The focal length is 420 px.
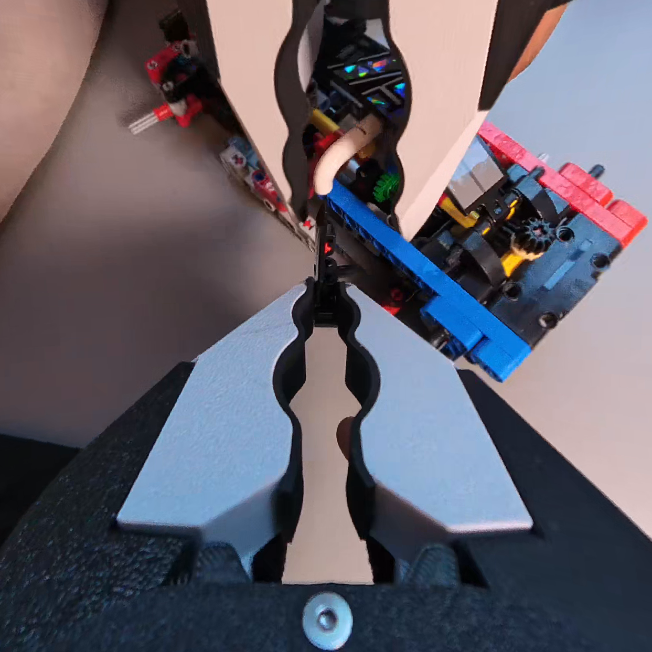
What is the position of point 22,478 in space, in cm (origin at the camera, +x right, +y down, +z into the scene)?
(-12.1, 6.1, 17.0)

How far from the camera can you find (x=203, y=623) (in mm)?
49

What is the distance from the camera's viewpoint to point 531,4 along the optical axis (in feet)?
0.298

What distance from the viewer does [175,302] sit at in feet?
0.681

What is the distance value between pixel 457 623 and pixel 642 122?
0.920 ft

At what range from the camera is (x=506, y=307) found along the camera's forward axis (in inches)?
6.06

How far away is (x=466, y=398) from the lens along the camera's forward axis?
3.41 inches

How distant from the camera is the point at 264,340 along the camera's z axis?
0.340 feet

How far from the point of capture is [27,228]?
22.0 centimetres

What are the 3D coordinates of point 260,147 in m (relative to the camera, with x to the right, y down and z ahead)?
(-0.022, -0.060, 0.142)

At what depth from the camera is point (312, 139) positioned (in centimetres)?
18.2

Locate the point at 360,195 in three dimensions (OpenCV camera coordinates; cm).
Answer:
(1.4, -5.3, 17.2)

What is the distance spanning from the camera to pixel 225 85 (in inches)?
5.04
